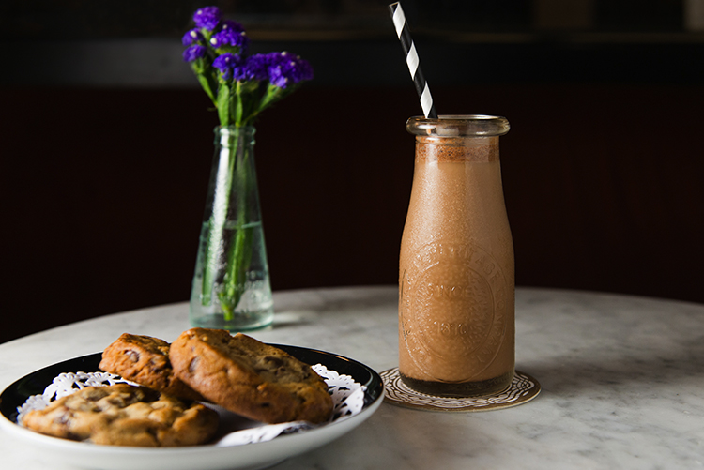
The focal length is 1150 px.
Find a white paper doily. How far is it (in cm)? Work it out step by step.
Position in the image: (228, 420)
Endpoints: (28, 398), (358, 412)
Size in pixels = sqrt((358 - 28)^2 + (412 - 398)^2) = 330 px
Physical size: about 17.2 cm
Distance = focal length * physical size / size in pixels = 1150 * 17.2 / 330 = 59.9 cm
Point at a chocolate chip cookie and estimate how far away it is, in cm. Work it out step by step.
Position in the image: (125, 417)
Endpoints: (27, 414), (217, 421)
Size in pixels = sqrt((217 - 27)^2 + (421 - 414)^2) = 190 px
Physical size: about 9.2 cm
Distance = focal length * physical size / size in pixels = 1150 * 9.2 / 190 = 55.7 cm
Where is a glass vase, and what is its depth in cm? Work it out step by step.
Position in the image: (233, 242)
Endpoints: (231, 330), (235, 126)
Size in pixels = sqrt((235 - 231)^2 + (330 - 126)^2) = 204 px
Physical size: about 15.3 cm
Distance = focal length * physical size / size in pixels = 1150 * 15.3 / 204 = 86.2 cm
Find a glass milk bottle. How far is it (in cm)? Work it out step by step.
Position in the image: (455, 262)
Endpoints: (455, 394), (458, 115)
Size in pixels = sqrt((458 - 455)^2 + (394 - 115)^2) = 279 px
Physical size: about 15.9 cm
Distance = focal length * physical size / size in pixels = 1150 * 15.9 / 279 = 65.5 cm
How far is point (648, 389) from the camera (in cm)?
68.8
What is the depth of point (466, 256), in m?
0.654
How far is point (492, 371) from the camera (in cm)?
65.9
